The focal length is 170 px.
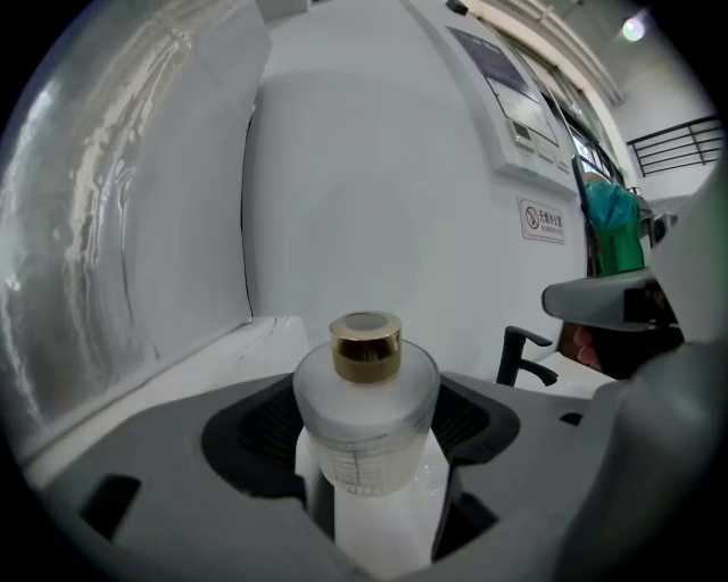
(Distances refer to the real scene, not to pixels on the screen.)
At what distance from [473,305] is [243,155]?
52.7 centimetres

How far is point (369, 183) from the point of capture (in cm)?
30.0

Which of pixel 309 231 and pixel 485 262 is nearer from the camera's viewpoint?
pixel 309 231

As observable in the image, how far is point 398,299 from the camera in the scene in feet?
1.07

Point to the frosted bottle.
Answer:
(366, 426)

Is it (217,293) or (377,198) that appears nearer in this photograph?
(217,293)

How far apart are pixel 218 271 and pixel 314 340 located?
202 millimetres

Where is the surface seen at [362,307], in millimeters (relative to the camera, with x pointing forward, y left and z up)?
(320, 4, -33)

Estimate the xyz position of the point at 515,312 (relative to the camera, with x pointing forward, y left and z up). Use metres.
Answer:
(0.361, -0.394, -0.057)

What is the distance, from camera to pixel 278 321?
236 mm

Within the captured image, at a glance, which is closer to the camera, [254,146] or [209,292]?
[209,292]

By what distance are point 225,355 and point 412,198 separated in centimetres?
37.8

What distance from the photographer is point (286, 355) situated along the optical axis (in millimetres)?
221

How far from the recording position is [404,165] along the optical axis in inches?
11.92

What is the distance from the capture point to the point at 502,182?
1.072 ft

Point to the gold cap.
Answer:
(366, 347)

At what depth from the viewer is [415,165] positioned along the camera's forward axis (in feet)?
1.00

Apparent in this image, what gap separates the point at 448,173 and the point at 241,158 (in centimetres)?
40.0

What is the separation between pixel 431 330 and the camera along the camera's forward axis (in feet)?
1.11
